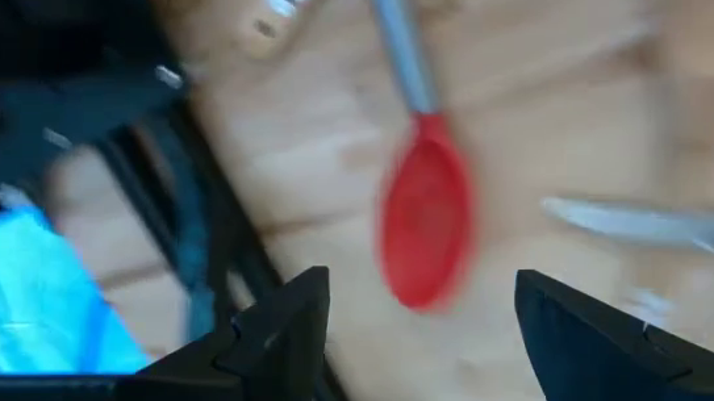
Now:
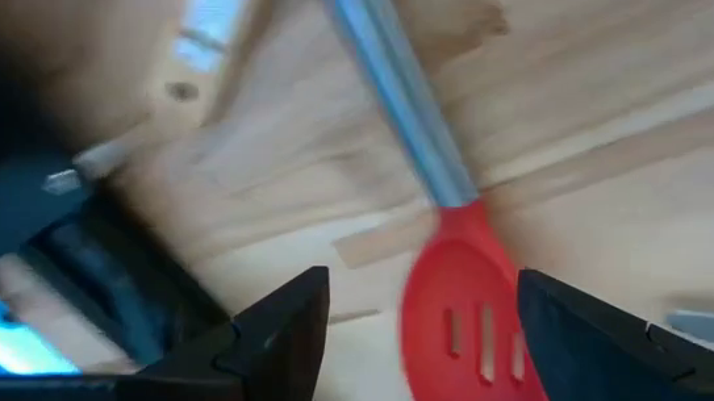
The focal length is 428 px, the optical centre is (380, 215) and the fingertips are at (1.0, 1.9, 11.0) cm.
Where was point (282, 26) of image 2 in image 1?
out of view
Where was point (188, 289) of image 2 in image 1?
[224, 186]
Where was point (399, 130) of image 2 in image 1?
[395, 64]
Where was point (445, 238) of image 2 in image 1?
[421, 140]
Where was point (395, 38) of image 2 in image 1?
[404, 0]
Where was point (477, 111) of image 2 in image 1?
[444, 57]
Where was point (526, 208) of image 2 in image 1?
[471, 123]
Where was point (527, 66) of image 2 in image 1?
[473, 30]
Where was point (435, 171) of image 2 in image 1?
[417, 90]
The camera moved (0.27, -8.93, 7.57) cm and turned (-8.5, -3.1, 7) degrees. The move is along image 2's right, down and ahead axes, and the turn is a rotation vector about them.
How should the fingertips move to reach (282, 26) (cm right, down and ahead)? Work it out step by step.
Match in image 1: out of view, so can't triangulate
Estimated depth: about 13.6 cm
Right of the camera = (x - centre x) * depth / focal length = (282 - 380) * 13.6 / 428 = -3.1 cm
Down from the camera = (y - centre y) * depth / focal length = (26 - 215) * 13.6 / 428 = -6.0 cm
From the fingertips = (right, down, depth) - fingertips = (-3.1, -6.0, 13.6) - (1.0, 1.9, 11.0) = (-4.1, -7.9, 2.6) cm
If I closed now, would that point be between the fingertips? no
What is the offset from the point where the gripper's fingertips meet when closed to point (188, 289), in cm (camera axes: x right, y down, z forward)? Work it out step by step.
Match in image 1: (224, 186)
Lens distortion: small
With the camera's turn undone = (224, 186) rotated by (8.5, 3.1, -7) degrees = (241, 140)
Parallax in y = 140 - 289 = -149 px
Pixels from centre = 140 - 215 = -75 px
Depth = (focal length * move down - pixels from centre * move ahead) / parallax = (428 * (-8.93) - (-75) * 7.57) / (-149) = (-3822.04 - (-567.75)) / (-149) = -3254.29 / (-149) = 21.8 cm
Right of the camera = (x - centre x) * depth / focal length = (188 - 380) * 21.8 / 428 = -9.8 cm
Down from the camera = (y - centre y) * depth / focal length = (289 - 215) * 21.8 / 428 = 3.8 cm
From the fingertips = (right, down, depth) - fingertips = (-9.8, 3.8, 21.8) - (1.0, 1.9, 11.0) = (-10.8, 1.9, 10.8) cm
If I closed now, would that point be between the fingertips? no
